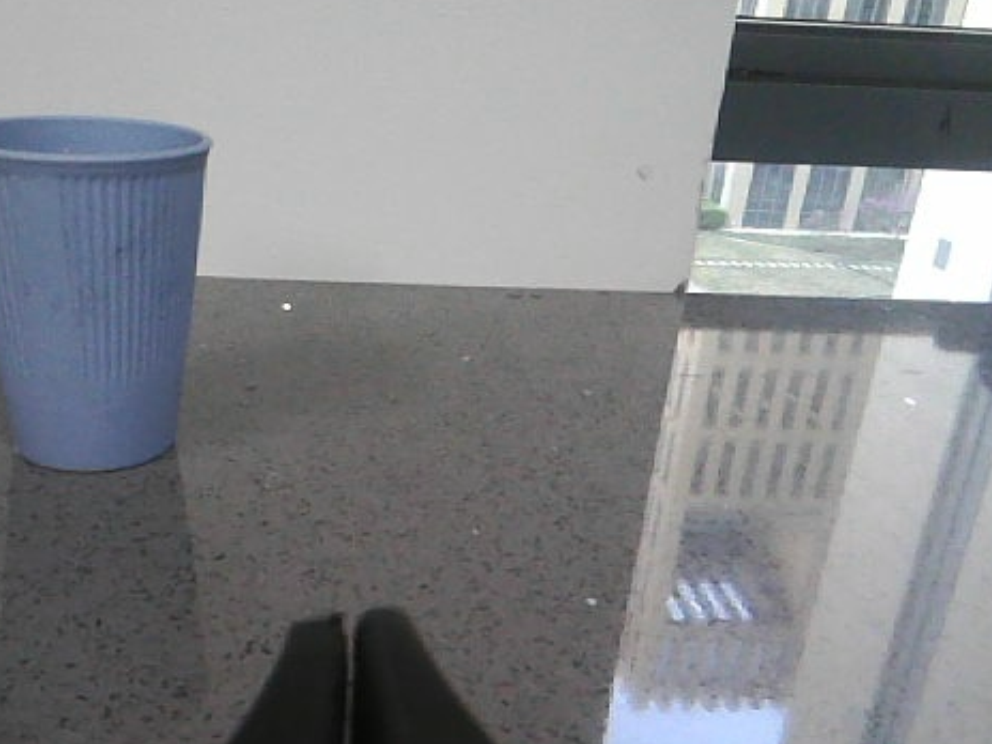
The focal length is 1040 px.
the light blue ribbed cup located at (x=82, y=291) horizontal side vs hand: left
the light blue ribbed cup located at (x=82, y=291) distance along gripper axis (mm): 210
